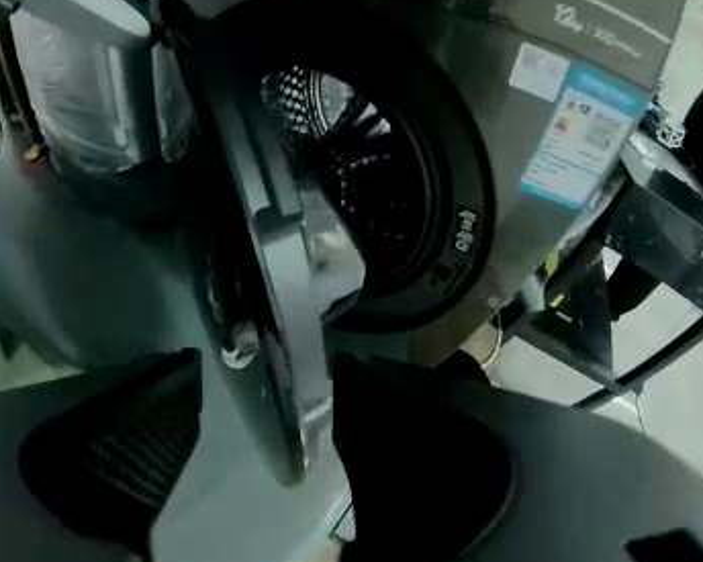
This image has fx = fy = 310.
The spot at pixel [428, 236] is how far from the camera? It's 35.8 centimeters away.
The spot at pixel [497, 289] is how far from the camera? It's 35.4 centimeters away.
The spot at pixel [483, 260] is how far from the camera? It's 33.4 centimeters away.
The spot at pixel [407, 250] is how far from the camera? It's 38.9 centimeters away.
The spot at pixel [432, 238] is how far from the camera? It's 35.6 centimeters away.
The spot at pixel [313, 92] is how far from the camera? It's 29.9 centimeters away.
